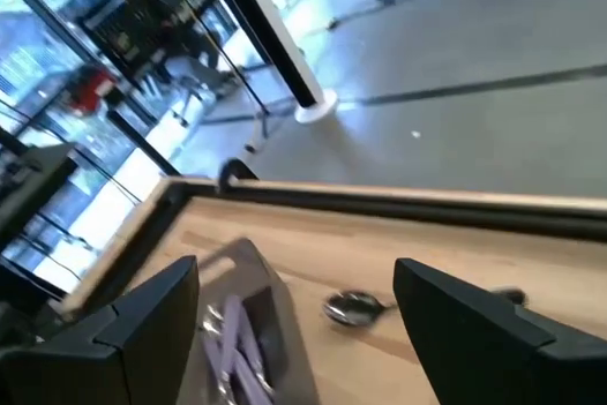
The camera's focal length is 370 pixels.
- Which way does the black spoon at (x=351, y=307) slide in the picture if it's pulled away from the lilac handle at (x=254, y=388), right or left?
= right
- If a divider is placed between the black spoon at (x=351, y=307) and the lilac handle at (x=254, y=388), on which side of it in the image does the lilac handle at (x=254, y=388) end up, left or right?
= left
